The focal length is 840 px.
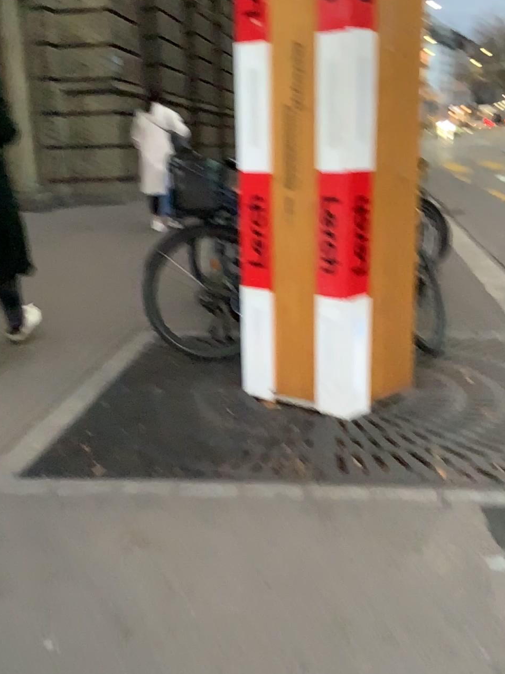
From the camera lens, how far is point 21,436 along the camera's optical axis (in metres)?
3.34

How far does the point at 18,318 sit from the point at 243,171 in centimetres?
163

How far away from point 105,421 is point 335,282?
111 cm

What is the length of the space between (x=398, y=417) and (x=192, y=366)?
1244 mm

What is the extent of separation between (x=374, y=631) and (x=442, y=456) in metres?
1.18

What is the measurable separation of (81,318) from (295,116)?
2114 millimetres

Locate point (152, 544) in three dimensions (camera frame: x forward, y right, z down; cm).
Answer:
(242, -29, 60)

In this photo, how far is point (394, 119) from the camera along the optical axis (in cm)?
328

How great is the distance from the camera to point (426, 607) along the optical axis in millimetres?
2057

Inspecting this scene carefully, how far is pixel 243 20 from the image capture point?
345 centimetres

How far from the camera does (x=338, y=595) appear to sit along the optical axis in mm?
2122

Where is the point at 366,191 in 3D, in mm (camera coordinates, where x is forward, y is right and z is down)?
(3277, 444, -563)

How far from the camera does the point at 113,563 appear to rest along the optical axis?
7.57 ft

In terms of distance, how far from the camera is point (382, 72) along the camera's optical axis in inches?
127

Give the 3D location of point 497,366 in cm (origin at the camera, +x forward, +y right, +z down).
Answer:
(417, 122, 14)

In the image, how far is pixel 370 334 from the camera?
3407 millimetres

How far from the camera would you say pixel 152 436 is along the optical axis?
131 inches

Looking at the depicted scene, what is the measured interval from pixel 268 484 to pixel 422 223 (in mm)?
2401
